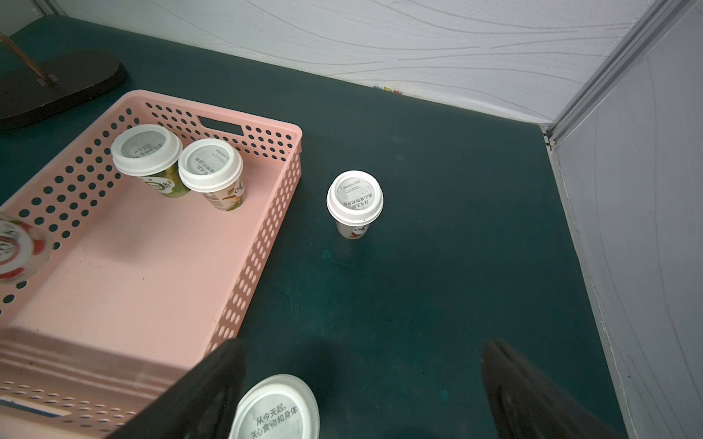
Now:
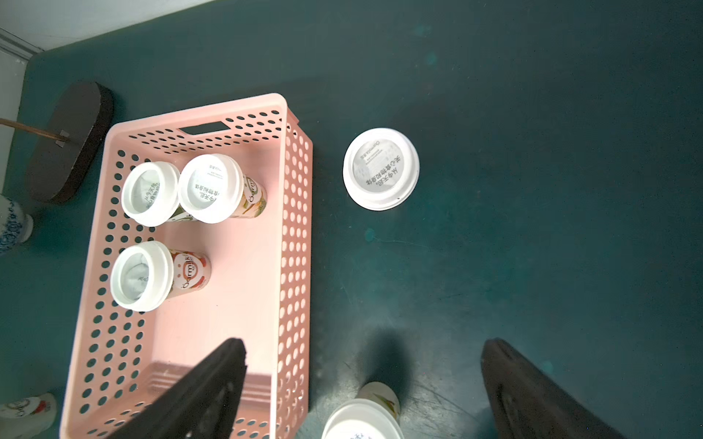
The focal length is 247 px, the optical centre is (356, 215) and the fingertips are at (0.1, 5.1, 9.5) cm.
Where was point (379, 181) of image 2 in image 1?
[353, 206]
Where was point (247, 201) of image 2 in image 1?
[233, 190]
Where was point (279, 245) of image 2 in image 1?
[255, 233]
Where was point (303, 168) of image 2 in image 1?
[291, 184]
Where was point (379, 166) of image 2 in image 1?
[355, 196]
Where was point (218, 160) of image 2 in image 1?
[228, 148]
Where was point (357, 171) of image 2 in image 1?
[339, 194]
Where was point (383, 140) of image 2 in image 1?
[363, 180]
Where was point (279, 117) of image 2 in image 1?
[289, 142]
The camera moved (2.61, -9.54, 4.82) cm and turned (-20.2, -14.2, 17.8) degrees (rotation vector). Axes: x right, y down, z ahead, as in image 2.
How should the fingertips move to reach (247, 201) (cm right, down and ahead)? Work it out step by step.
In image 1: (233, 190)
Lens distortion: small
Corrected for the turn = (233, 190) rotated by (20.2, 14.2, -17.8) degrees = (281, 133)
Parallax in y = 133 − 201 = -68 px
Pixels from centre = 133 − 215 = -82 px
Depth = (focal length × move down − pixels from centre × move ahead) ÷ parallax = (247 × (-9.54) − (-82) × 4.82) ÷ (-68) = (-2356.38 − (-395.24)) ÷ (-68) = -1961.14 ÷ (-68) = 28.8 cm
Right of the camera ≈ -12.8 cm
Down from the camera ≈ -1.5 cm
Offset = (right, down, depth) − fingertips = (-12.8, -1.5, 28.8) − (0.1, 5.1, 9.5) = (-12.9, -6.6, 19.3) cm
Between the fingers? no
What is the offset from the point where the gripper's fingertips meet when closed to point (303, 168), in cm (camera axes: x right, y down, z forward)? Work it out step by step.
In image 1: (291, 184)
Lens distortion: small
Corrected for the turn = (291, 184) rotated by (20.2, 14.2, -17.8) degrees = (329, 106)
Parallax in y = 106 − 168 = -62 px
Pixels from centre = 106 − 215 = -109 px
Depth = (focal length × move down − pixels from centre × move ahead) ÷ parallax = (247 × (-9.54) − (-109) × 4.82) ÷ (-62) = (-2356.38 − (-525.38)) ÷ (-62) = -1831 ÷ (-62) = 29.5 cm
Right of the camera ≈ -6.4 cm
Down from the camera ≈ -5.3 cm
Offset = (right, down, depth) − fingertips = (-6.4, -5.3, 29.5) − (0.1, 5.1, 9.5) = (-6.5, -10.4, 20.0) cm
Between the fingers? no
